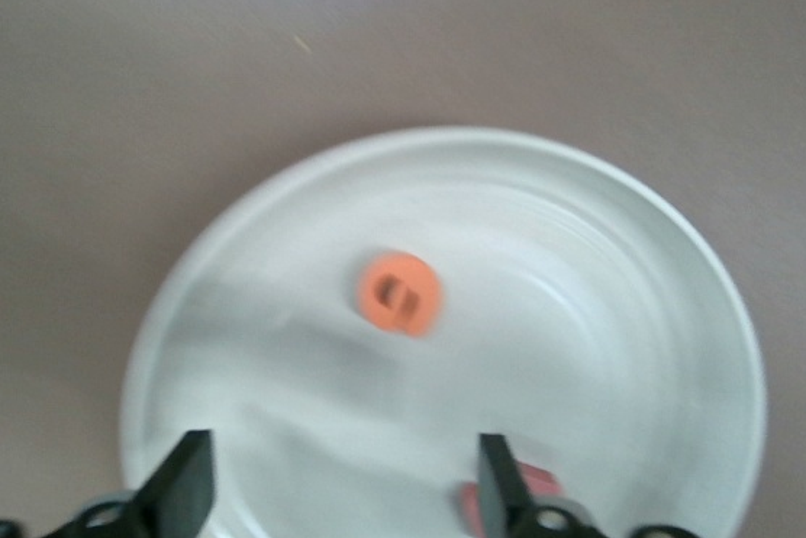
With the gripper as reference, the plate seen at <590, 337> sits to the right.
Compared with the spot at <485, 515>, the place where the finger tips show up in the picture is higher.
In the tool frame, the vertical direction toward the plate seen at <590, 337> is up.
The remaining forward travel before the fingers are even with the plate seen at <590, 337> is 1.1 inches.
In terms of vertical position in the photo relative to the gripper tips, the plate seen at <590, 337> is further up.
